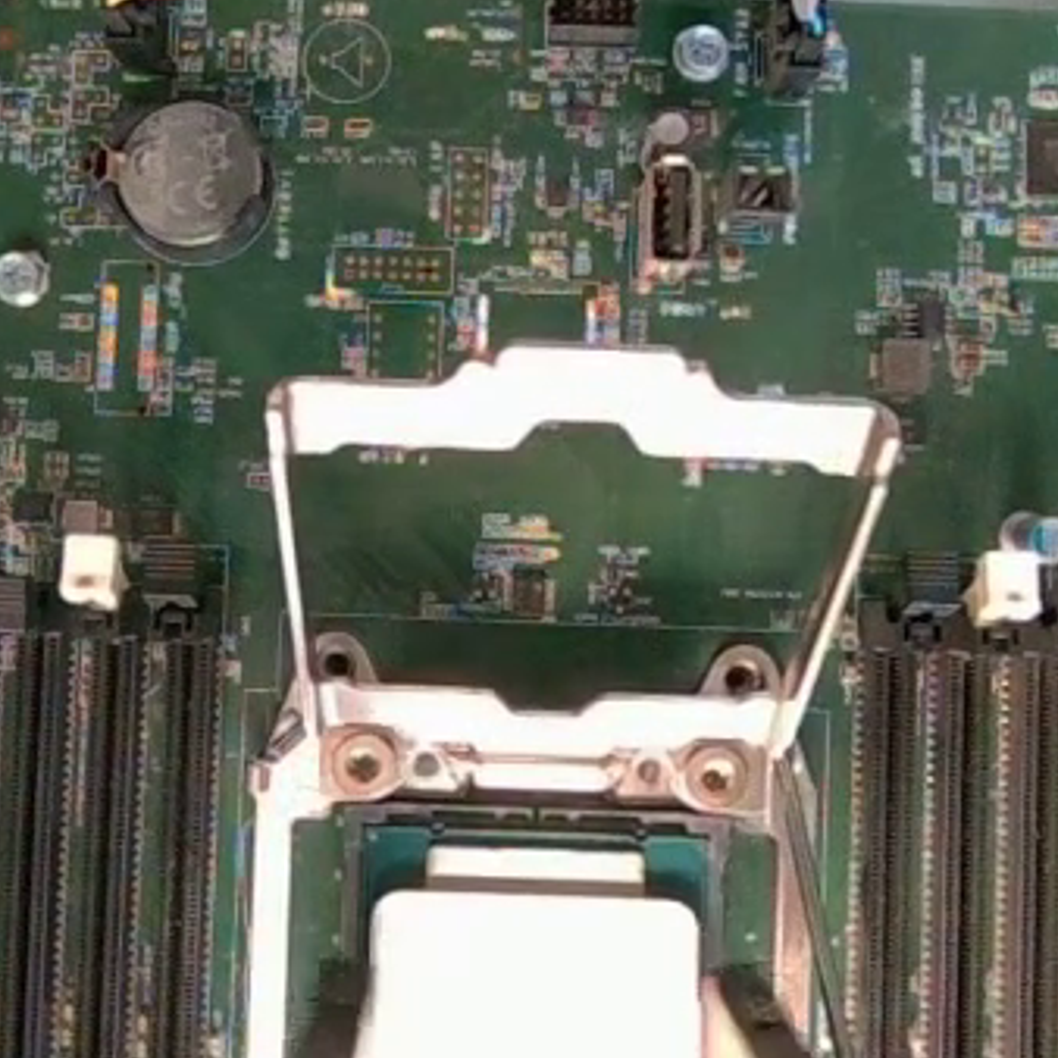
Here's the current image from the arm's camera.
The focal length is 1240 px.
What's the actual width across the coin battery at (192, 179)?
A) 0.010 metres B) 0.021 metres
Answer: B
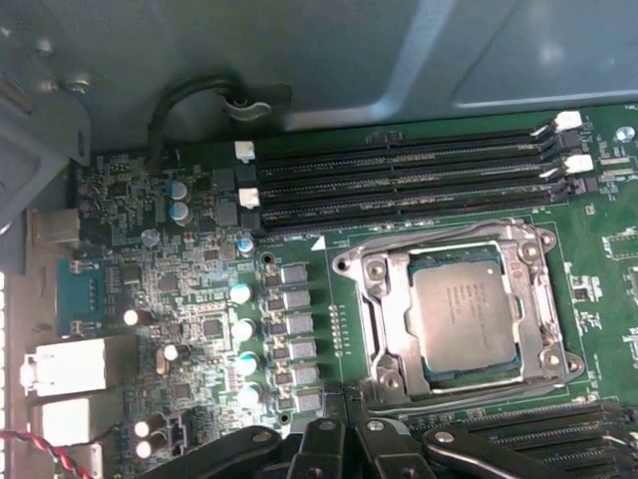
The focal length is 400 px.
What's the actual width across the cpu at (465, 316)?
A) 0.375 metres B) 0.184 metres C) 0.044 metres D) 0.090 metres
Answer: C
